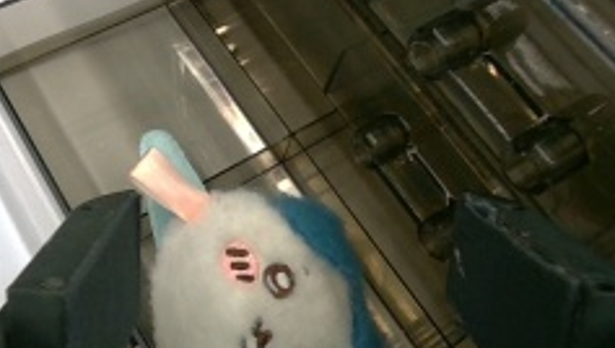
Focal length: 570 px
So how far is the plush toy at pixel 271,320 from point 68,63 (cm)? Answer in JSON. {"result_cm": 11.6}
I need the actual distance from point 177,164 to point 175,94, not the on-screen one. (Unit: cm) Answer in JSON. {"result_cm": 5.9}
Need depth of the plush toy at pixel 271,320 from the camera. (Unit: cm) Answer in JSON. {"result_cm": 12.0}
